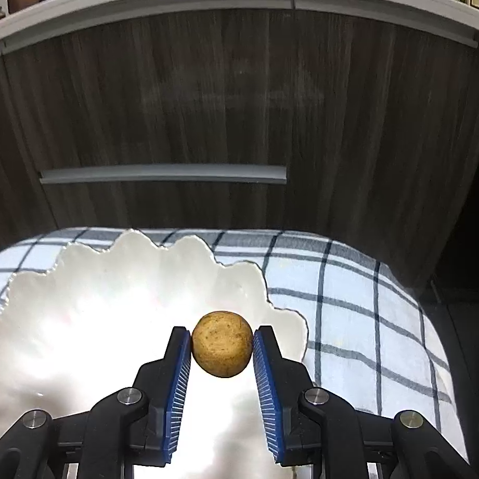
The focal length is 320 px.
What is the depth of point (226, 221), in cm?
71.9
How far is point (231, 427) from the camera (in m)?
0.216
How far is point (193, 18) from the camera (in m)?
0.433
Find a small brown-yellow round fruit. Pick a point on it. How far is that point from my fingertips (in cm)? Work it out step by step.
Where the fingertips would meet: pixel (225, 337), depth ≈ 12.9 cm
Small brown-yellow round fruit: pixel (221, 337), depth ≈ 11.6 cm
Ahead = object depth − fingertip depth = 11.6 − 12.9 = -1.3 cm
Right of the fingertips ≈ -0.2 cm
Down from the fingertips ≈ -0.4 cm
Straight-line distance = √(ahead² + right² + down²) = √((-1.3)² + (-0.2)² + (-0.4)²) = 1.4 cm
